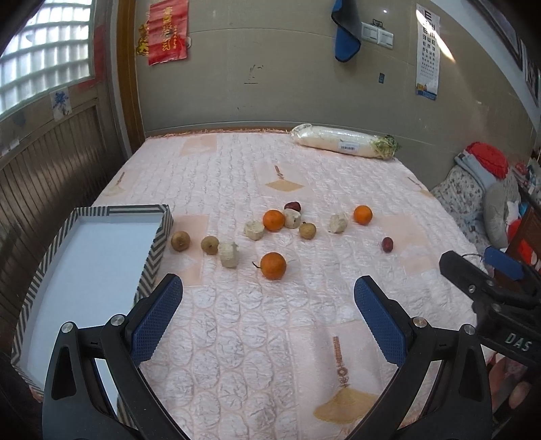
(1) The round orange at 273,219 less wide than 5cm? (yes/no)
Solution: Yes.
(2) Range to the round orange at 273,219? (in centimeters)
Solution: Roughly 30.9cm.
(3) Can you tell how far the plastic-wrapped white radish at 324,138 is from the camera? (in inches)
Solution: Roughly 20.8in.
